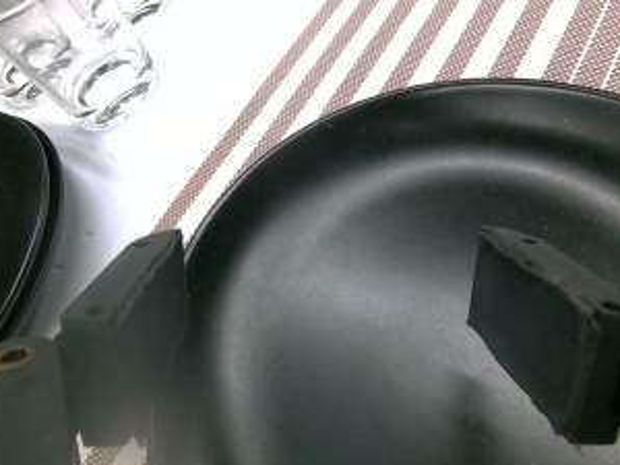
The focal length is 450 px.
- distance from camera to the spot at pixel column 509, row 457: 136 mm
- further back: the spot at pixel column 69, row 89 or the spot at pixel column 36, row 406: The spot at pixel column 69, row 89
- depth at the spot at pixel column 176, row 137: 252 mm
- the spot at pixel column 23, row 230-the spot at pixel column 573, row 385 closer to camera: The spot at pixel column 573, row 385
- 3D dist the spot at pixel column 36, row 406 to the spot at pixel column 69, row 89: 280 mm
- the spot at pixel column 443, row 9 observed depth: 247 mm
- the spot at pixel column 176, row 137 distance from the spot at pixel column 443, row 9: 164 mm
